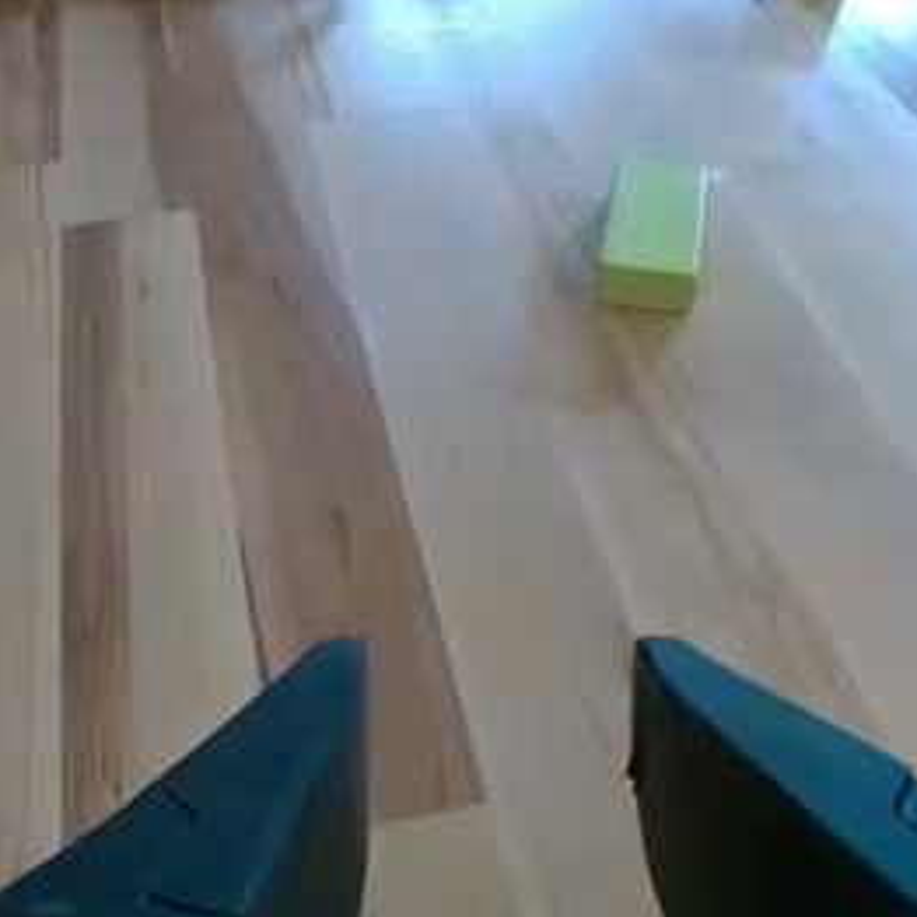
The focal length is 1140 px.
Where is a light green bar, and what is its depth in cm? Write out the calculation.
Pixel: (652, 236)
Endpoints: (606, 228), (702, 244)
Apparent size = √((702 - 606)² + (244 - 228)²) = 97 px
Physical size ≈ 2.9 cm
Depth = focal length · physical size / apparent size = 1140 · 2.9 / 97 = 34.1 cm
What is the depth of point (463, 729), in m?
0.248
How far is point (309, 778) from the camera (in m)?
0.075
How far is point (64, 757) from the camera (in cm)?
24.4
